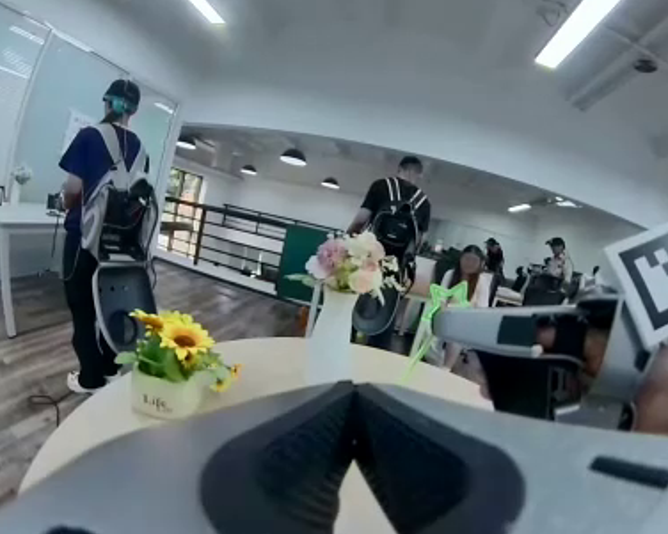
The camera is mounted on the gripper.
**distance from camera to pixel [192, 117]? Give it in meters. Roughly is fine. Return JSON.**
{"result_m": 3.1}

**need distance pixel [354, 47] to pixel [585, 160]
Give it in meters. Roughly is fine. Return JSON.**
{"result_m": 3.1}

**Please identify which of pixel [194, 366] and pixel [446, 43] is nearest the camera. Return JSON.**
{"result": "pixel [194, 366]"}

